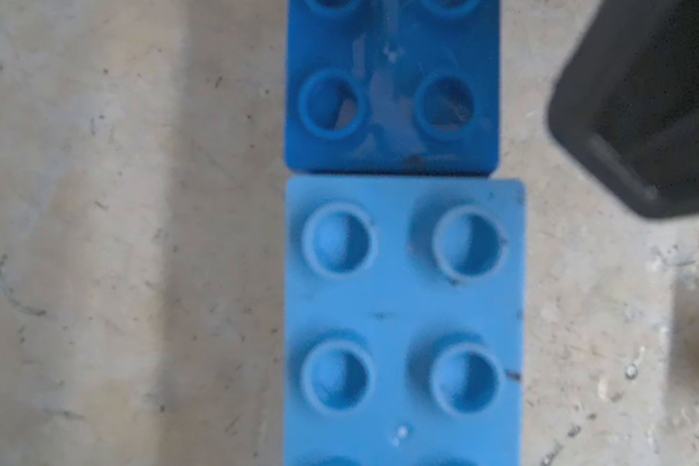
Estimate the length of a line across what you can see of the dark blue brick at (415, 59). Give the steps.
Real size ≈ 2.7 cm
Opposite edges: (288, 58), (499, 61)
Size in the image = sqrt((499 - 288)^2 + (61 - 58)^2) = 211 px
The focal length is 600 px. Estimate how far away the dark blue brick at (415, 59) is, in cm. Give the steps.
Depth = focal length * real size / size in the image = 600 * 2.7 / 211 = 7.7 cm
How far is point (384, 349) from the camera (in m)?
0.073
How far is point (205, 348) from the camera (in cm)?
14.1
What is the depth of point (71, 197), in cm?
14.2
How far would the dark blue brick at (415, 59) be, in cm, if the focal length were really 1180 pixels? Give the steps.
Depth = focal length * real size / size in the image = 1180 * 2.7 / 211 = 15.1 cm
